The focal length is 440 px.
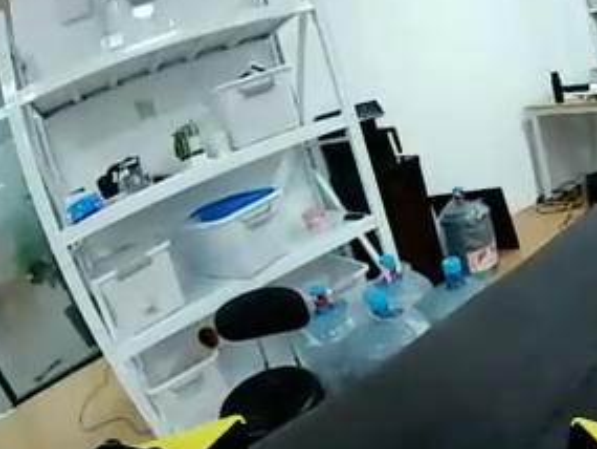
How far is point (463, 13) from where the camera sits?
2.169 metres

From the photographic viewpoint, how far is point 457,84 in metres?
2.225

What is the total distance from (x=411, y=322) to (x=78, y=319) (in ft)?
8.000

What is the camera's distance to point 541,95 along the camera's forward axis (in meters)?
2.449

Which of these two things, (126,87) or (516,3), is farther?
(516,3)

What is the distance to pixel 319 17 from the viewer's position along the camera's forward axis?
145.8 centimetres

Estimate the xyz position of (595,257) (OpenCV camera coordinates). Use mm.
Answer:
(411, 40, 513)

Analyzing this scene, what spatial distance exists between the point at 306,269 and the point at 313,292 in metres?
0.395

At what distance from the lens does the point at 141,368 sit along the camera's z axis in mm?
1521

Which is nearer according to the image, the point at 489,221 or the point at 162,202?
the point at 162,202

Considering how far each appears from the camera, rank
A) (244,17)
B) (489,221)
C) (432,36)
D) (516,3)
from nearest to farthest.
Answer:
1. (244,17)
2. (489,221)
3. (432,36)
4. (516,3)

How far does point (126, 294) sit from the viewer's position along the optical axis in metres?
1.321

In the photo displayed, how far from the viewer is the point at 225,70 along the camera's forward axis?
70.31 inches

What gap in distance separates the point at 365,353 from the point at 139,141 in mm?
1197

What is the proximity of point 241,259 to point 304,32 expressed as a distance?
0.886 meters

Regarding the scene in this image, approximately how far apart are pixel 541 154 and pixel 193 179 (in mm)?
2220

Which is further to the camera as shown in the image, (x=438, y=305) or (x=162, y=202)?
(x=162, y=202)

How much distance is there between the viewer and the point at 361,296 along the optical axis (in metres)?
1.427

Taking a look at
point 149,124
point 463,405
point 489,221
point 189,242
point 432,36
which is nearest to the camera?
point 463,405

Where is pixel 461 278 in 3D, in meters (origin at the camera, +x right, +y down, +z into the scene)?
(0.510, 0.166, 1.309)

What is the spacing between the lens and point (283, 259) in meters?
1.551

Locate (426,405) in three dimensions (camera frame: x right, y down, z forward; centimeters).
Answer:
(11.7, 17.4, 38.4)

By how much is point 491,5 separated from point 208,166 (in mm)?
1941
